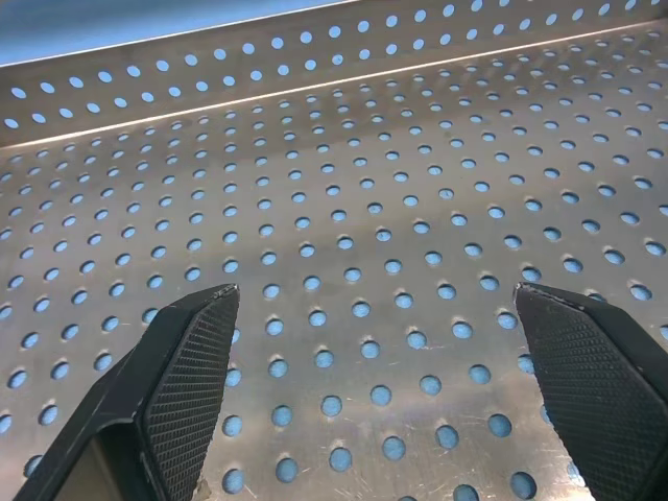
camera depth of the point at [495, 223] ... 18.5 cm.
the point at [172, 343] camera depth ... 6.8 cm.
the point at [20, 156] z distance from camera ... 24.6 cm.
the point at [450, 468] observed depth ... 13.0 cm.
